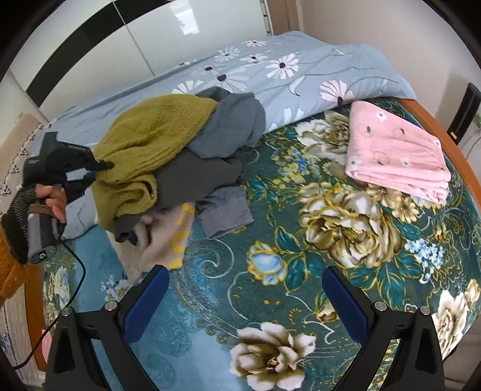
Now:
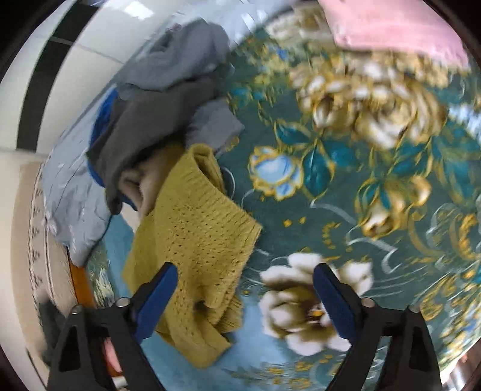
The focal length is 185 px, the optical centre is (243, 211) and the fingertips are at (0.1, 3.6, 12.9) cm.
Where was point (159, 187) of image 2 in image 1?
[170, 241]
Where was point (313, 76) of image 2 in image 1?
[317, 198]
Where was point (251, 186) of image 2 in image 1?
[246, 268]
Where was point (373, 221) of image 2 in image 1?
[324, 312]
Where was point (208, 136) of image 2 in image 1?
[222, 216]
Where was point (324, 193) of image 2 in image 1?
[297, 289]
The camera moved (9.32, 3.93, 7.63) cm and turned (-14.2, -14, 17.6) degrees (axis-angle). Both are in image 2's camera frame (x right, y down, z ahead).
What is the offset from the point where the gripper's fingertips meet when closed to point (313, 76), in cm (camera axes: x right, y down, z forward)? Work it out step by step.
Match in image 1: (317, 198)
Lens distortion: too large to triangulate
Estimated depth ≈ 20.2 cm
Right of the camera ≈ 10.3 cm
Down from the camera ≈ -19.8 cm
Offset = (right, down, depth) − fingertips = (10.3, -19.8, 20.2) − (0.1, 3.6, 12.9) = (10.2, -23.4, 7.3) cm
Would the fingertips close on that exact spot? no
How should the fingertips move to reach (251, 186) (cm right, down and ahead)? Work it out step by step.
Match in image 1: (246, 268)
Lens distortion: small
Corrected for the turn = (246, 268) rotated by (14.2, 14, -17.6) degrees = (301, 212)
Parallax in x = 301 − 251 = 50 px
Pixels from centre = 301 − 243 = 58 px
Depth = (focal length × move right − pixels from centre × move ahead) ÷ parallax = (185 × 9.32 − 58 × 7.63) ÷ 50 = (1724.2 − 442.54) ÷ 50 = 1281.66 ÷ 50 = 25.6 cm
Right of the camera = (x − centre x) × depth ÷ focal length = (251 − 243) × 25.6 ÷ 185 = 1.1 cm
Down from the camera = (y − centre y) × depth ÷ focal length = (186 − 211) × 25.6 ÷ 185 = -3.5 cm
Offset = (right, down, depth) − fingertips = (1.1, -3.5, 25.6) − (0.1, 3.6, 12.9) = (1.0, -7.1, 12.7) cm
Would the fingertips close on that exact spot? no
